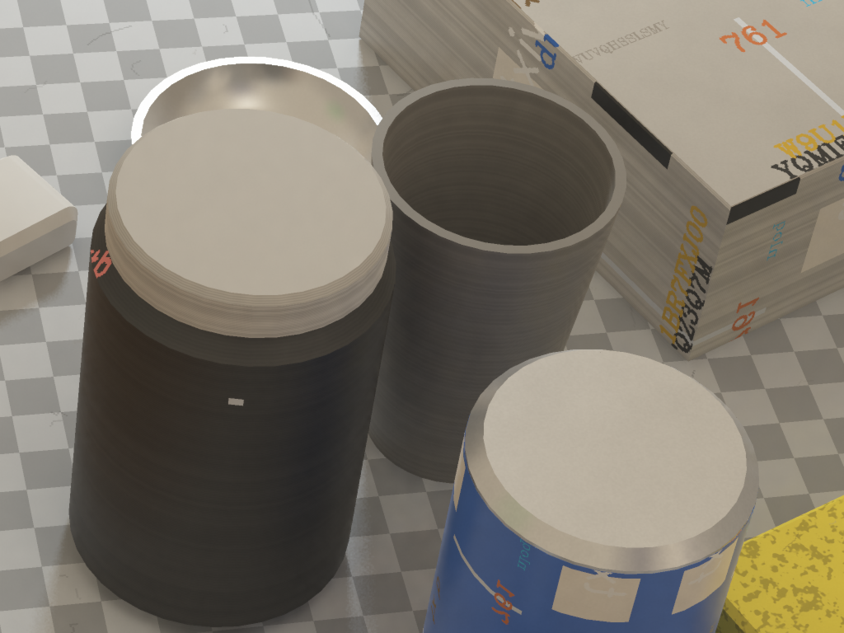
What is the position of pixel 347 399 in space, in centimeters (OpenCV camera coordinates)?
(-1.9, 2.1, 80.7)

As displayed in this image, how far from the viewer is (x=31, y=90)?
1.003m

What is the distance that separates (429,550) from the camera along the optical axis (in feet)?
2.916

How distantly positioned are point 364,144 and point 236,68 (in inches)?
1.94

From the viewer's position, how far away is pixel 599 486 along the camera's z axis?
0.764 m

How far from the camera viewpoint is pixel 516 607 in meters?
0.771

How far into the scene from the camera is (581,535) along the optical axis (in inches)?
29.62

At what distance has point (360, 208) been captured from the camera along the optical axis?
0.795 m

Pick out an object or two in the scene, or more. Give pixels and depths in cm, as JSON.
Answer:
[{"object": "jar", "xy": [229, 365], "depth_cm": 77.9}]

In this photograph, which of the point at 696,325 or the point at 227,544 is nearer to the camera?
the point at 227,544

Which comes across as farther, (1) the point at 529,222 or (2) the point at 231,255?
(1) the point at 529,222

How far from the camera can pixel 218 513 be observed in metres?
0.818

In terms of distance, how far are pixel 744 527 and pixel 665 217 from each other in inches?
7.35

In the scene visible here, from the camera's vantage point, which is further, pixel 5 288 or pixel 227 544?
pixel 5 288

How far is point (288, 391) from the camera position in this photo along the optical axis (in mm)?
789

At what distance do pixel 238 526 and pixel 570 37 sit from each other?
214mm

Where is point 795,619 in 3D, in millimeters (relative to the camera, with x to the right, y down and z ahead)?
(101, 82, 849)

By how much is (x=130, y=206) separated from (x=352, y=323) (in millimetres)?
63
